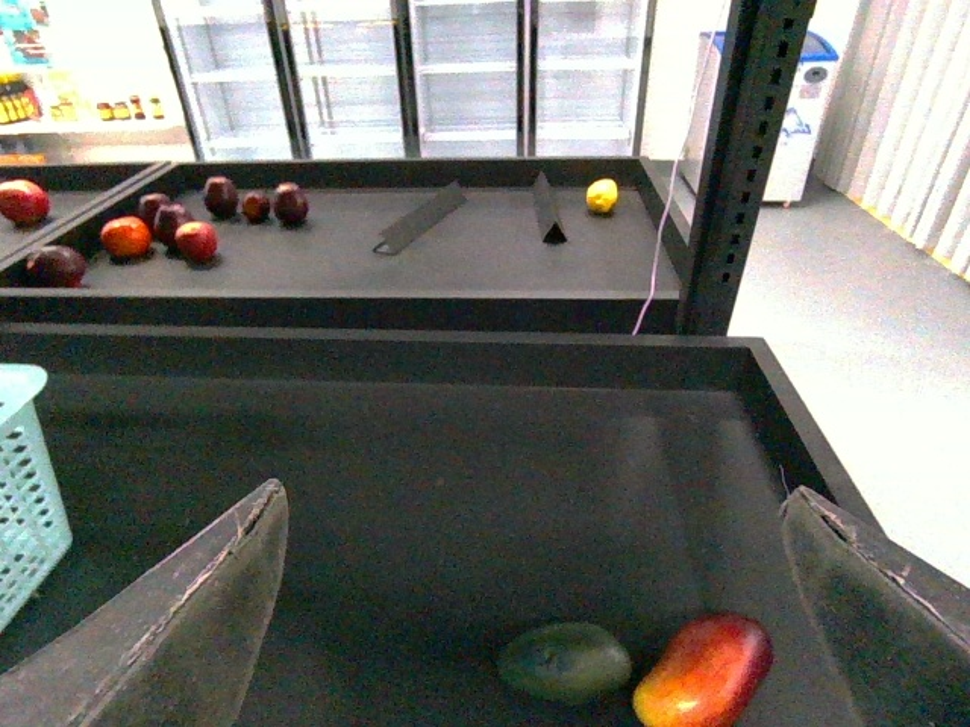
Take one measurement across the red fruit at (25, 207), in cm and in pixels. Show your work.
Physical size ≈ 10.3 cm
Edges: (25, 180), (25, 224)
Size in the image = 224 - 180 = 44 px
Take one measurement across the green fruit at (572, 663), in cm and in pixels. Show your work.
Physical size ≈ 10.4 cm
Edges: (497, 663), (631, 663)
Size in the image = 631 - 497 = 134 px
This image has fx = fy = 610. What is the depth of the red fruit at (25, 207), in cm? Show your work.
Distance from the camera = focal length * physical size / size in the image = 610 * 10.3 / 44 = 142.8 cm
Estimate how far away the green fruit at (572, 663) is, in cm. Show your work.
Distance from the camera = focal length * physical size / size in the image = 610 * 10.4 / 134 = 47.3 cm
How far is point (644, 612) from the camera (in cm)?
53.2
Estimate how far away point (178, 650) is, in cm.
7.0
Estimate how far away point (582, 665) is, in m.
0.457
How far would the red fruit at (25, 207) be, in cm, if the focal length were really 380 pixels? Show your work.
Distance from the camera = focal length * physical size / size in the image = 380 * 10.3 / 44 = 89.0 cm
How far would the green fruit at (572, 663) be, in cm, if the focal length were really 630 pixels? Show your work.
Distance from the camera = focal length * physical size / size in the image = 630 * 10.4 / 134 = 48.9 cm
